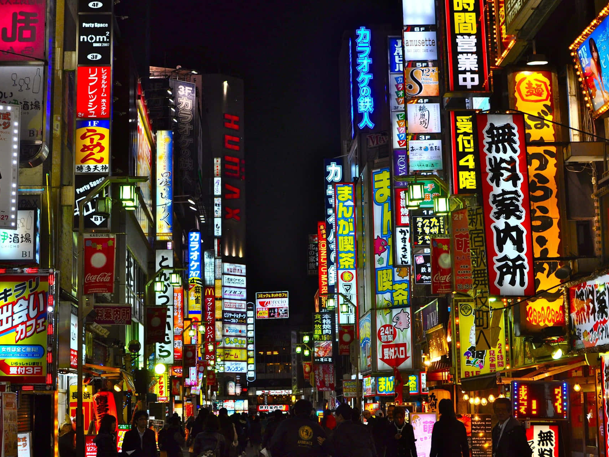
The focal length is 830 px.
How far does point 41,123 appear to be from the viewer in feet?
64.8

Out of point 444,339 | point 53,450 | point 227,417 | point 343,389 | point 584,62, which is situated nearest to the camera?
point 584,62

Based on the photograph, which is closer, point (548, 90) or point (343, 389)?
point (548, 90)

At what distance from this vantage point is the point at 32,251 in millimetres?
20486

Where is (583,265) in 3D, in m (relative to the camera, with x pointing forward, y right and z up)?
(19.25, 6.49, -0.87)

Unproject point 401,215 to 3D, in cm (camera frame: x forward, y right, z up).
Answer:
(4602, 539, 70)

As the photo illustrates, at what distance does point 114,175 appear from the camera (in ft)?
110

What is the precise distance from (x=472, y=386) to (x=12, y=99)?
54.5ft

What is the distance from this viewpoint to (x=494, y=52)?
2419 centimetres

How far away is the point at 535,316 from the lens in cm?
2096

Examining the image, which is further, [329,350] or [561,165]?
[329,350]

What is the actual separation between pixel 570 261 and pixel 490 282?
321 cm

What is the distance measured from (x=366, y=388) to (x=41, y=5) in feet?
136

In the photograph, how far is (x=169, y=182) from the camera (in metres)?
53.2

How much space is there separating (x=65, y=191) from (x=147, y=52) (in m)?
30.8

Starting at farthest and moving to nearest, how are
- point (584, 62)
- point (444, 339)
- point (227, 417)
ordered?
1. point (444, 339)
2. point (227, 417)
3. point (584, 62)

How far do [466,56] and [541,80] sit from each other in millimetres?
4001

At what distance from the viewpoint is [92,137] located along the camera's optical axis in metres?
27.8

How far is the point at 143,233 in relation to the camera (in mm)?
44734

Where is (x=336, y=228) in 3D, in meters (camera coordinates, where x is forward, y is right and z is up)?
(57.55, 2.26, 0.02)

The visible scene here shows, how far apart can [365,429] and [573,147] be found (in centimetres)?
753

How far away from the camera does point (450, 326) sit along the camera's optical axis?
3478 centimetres

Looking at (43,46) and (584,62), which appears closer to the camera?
(584,62)
